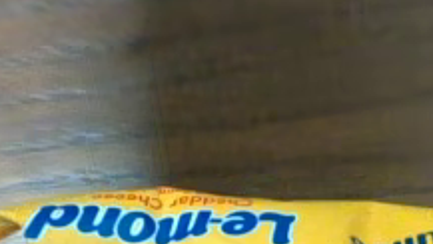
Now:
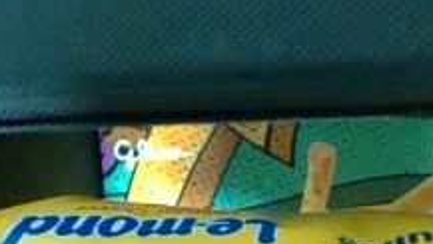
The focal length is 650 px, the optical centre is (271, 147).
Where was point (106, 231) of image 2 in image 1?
moved
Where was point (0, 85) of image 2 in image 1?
out of view
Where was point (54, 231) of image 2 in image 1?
moved
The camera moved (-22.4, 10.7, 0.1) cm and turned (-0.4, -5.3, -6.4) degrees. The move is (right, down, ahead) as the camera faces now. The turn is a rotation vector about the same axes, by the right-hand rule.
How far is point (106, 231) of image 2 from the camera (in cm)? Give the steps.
Match in image 1: it moved, so can't triangulate
Depth by eye ≈ 7.0 cm
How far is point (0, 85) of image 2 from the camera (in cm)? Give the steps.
Match in image 1: out of view, so can't triangulate
Depth by eye ≈ 8.3 cm
